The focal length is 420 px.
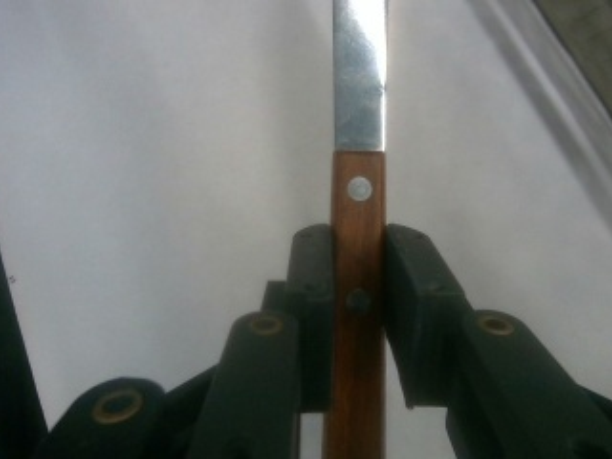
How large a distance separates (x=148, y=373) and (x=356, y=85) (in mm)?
128

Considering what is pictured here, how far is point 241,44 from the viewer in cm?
17.9

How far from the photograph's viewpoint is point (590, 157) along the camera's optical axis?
0.156 metres

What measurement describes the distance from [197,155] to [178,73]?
0.128ft

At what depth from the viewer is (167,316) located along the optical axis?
0.522 feet

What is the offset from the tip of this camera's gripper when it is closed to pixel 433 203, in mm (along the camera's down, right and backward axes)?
(-17, 36, -47)

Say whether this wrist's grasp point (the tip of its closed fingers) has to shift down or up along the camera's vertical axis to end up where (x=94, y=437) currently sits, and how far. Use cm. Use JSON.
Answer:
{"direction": "down", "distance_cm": 1.9}

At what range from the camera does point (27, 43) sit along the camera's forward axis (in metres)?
0.188

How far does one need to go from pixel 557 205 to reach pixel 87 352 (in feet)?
0.613

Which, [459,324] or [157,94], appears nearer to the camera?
[459,324]

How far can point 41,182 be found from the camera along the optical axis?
17.4 centimetres

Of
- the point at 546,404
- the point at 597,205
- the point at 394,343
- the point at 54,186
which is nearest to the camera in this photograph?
the point at 546,404

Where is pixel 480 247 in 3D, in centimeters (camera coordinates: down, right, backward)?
(0.7, 6.6, -15.4)

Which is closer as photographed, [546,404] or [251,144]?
[546,404]

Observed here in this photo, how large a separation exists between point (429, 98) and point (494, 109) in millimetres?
26

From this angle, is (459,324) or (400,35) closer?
(459,324)

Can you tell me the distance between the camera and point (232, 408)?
0.164 feet

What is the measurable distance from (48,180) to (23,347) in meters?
0.066

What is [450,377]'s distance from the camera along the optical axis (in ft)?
0.231

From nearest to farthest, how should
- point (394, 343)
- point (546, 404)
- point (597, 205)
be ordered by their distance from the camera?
point (546, 404) < point (394, 343) < point (597, 205)

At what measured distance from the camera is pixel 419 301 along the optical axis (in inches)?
2.71

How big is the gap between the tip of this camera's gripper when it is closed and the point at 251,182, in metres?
0.069

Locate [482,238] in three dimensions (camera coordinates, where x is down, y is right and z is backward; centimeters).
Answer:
(0.3, 6.7, -15.4)

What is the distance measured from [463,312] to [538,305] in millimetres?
99

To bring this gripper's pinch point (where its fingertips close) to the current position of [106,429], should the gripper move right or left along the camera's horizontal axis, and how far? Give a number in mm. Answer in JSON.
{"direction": "left", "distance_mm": 38}

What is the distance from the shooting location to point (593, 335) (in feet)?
0.473

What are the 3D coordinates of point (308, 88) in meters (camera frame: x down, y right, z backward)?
(-0.058, 0.001, -0.173)
